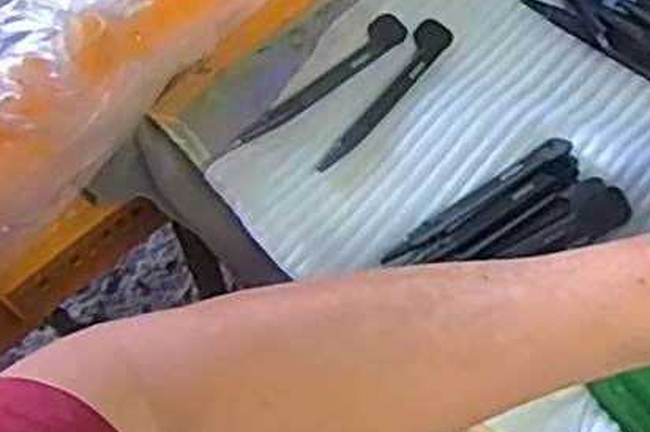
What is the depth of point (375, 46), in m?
0.45
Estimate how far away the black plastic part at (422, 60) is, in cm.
44.9
